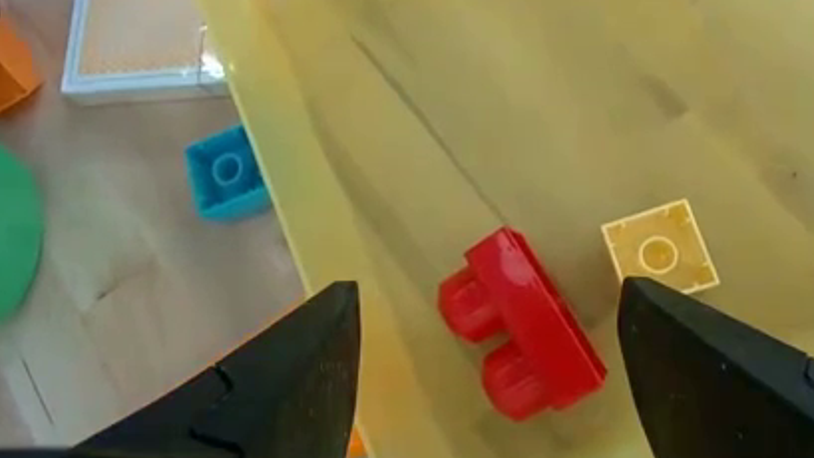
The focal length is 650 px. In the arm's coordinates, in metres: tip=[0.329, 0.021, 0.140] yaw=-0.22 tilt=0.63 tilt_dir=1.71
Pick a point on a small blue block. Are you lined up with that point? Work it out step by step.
Small blue block: pixel (227, 182)
Spot straight below the gripper: (558, 337)
Error right in the picture ≈ -0.134 m
Error up in the picture ≈ 0.065 m
Picture right, in the arm's axes = (cos(yaw), sin(yaw)) = (cos(-0.22), sin(-0.22)) = (0.976, -0.218)
Picture up, in the arm's axes = (-sin(yaw), cos(yaw)) = (0.218, 0.976)
Move = error right × picture right + error up × picture up = -0.134 × (0.976, -0.218) + 0.065 × (0.218, 0.976) = (-0.117, 0.093) m
Goal = tip + move = (0.329, 0.021) + (-0.117, 0.093) = (0.212, 0.114) m
Distance to move = √((-0.117)² + 0.093²) = 0.149 m
Lined up (within 0.02 m)? 0.149 ≥ 0.02, so no
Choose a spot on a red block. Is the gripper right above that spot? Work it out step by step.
Red block: pixel (546, 369)
Spot straight below the gripper: (558, 337)
Error right in the picture ≈ -0.005 m
Error up in the picture ≈ -0.010 m
Picture right, in the arm's axes = (cos(yaw), sin(yaw)) = (cos(-0.22), sin(-0.22)) = (0.976, -0.218)
Picture up, in the arm's axes = (-sin(yaw), cos(yaw)) = (0.218, 0.976)
Move = error right × picture right + error up × picture up = -0.005 × (0.976, -0.218) + (-0.010) × (0.218, 0.976) = (-0.007, -0.009) m
Goal = tip + move = (0.329, 0.021) + (-0.007, -0.009) = (0.322, 0.012) m
Distance to move = √((-0.007)² + (-0.009)²) = 0.011 m
Lined up (within 0.02 m)? 0.011 < 0.02, so yes
